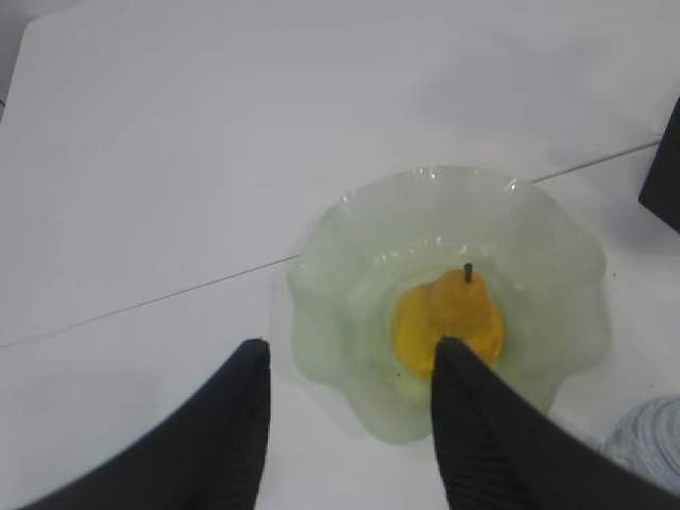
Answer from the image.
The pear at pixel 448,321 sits 32.5 centimeters from the camera.
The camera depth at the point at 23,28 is 88.7 centimeters.
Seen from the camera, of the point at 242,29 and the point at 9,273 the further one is the point at 242,29.
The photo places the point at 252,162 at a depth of 56.2 centimeters.
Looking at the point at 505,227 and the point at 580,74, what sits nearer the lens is the point at 505,227.
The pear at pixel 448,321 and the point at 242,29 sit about 56.5 centimeters from each other.
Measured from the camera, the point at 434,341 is 33.3 centimeters away.
